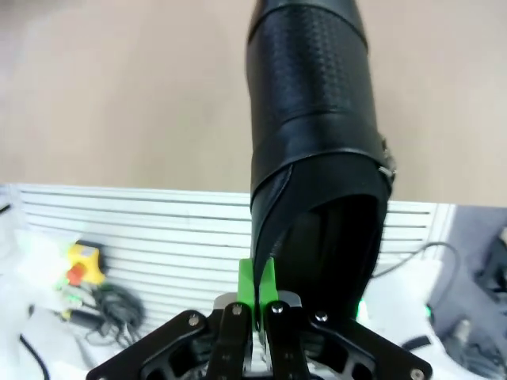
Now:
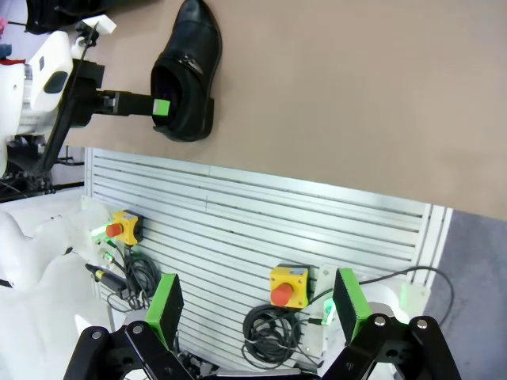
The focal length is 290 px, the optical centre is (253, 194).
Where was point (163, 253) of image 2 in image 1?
[138, 281]
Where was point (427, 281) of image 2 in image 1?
[436, 254]
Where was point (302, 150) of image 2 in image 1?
hidden
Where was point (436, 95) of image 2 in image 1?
[484, 96]
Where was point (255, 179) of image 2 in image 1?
hidden
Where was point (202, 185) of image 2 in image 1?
[175, 199]
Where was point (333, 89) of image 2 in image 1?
[383, 86]
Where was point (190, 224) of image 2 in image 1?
[167, 245]
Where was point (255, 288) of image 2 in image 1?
hidden
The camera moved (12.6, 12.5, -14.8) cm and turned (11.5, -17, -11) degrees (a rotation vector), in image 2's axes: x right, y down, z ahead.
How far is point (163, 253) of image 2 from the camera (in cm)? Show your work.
Match in image 1: (138, 281)
Lens distortion: too large to triangulate
Depth by eye ≈ 77.8 cm
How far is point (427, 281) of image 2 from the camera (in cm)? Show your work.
Match in image 1: (436, 254)
Lens distortion: too large to triangulate
Depth by eye ≈ 49.4 cm
